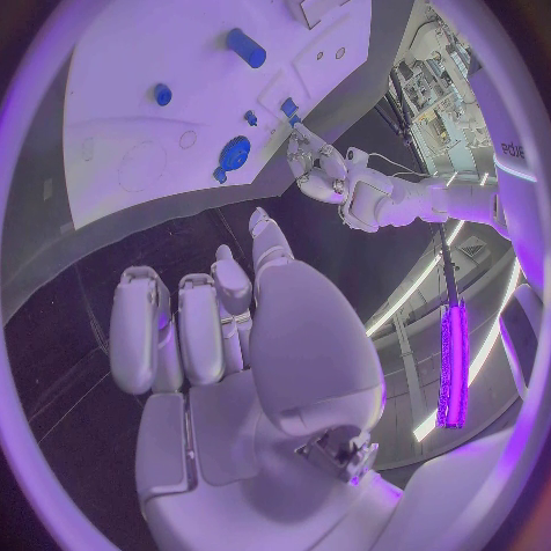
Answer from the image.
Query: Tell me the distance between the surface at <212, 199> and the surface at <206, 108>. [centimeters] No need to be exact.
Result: 21 cm
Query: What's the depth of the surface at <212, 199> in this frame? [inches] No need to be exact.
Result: 13 in
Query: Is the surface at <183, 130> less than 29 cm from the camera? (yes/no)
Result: yes
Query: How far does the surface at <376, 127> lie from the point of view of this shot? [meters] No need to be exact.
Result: 0.50 m
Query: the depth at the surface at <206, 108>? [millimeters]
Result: 131 mm
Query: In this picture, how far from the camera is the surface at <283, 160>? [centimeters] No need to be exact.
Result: 42 cm
